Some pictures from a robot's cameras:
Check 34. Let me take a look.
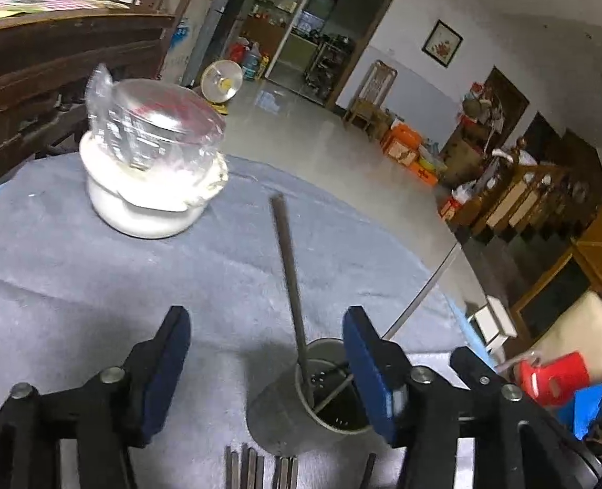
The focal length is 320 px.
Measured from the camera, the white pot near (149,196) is 1 foot away.
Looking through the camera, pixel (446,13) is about 11 feet away.
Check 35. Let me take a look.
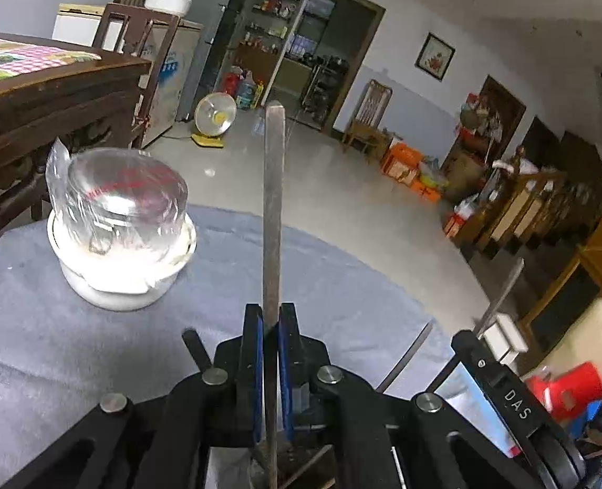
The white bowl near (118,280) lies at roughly 1 foot from the camera.
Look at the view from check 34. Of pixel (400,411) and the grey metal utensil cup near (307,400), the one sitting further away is the grey metal utensil cup near (307,400).
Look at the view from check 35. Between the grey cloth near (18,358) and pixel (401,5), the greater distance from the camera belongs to pixel (401,5).
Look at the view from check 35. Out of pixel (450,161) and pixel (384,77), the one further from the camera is pixel (450,161).
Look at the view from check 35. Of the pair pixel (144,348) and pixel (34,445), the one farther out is pixel (144,348).
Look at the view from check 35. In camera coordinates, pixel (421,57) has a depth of 12 feet.
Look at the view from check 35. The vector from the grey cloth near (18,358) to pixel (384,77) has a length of 15 feet.
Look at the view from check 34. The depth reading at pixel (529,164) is 8 feet.
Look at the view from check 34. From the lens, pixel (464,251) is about 9 feet away.
